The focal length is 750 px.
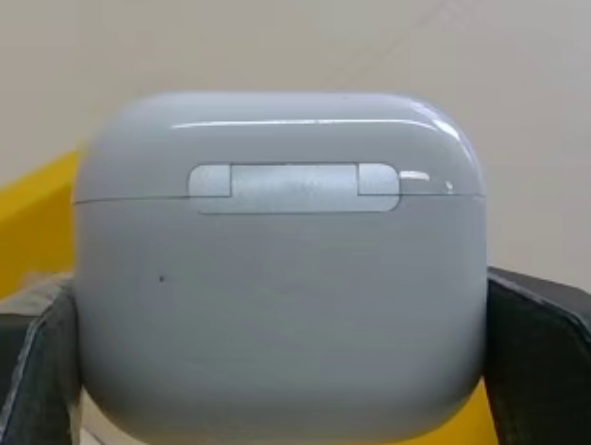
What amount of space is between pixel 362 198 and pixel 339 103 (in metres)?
0.01

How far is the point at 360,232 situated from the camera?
9.1 cm

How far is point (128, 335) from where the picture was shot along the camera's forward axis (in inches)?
3.46

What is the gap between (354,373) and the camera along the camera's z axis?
0.293ft

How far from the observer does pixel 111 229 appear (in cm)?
8.9

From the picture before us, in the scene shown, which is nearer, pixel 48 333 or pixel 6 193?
pixel 48 333

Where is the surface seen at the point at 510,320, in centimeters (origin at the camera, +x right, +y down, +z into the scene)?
(2.5, 1.2, 9.2)

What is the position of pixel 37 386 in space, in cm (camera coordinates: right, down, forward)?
(-2.6, 1.7, 7.3)

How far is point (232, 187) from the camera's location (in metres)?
0.09

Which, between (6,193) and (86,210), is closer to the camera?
(86,210)

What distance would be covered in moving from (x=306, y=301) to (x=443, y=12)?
0.41 m

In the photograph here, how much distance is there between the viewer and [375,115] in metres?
0.09

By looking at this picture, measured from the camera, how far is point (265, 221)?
9.0cm

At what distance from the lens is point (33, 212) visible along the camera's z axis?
0.18 m

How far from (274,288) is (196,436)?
2.0cm

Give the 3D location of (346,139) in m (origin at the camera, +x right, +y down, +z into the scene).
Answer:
(0.006, -0.010, 0.091)

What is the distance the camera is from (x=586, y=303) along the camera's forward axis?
8.3 cm

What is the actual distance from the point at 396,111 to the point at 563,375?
3.5 centimetres

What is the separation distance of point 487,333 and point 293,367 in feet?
0.09

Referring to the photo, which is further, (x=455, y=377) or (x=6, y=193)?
(x=6, y=193)
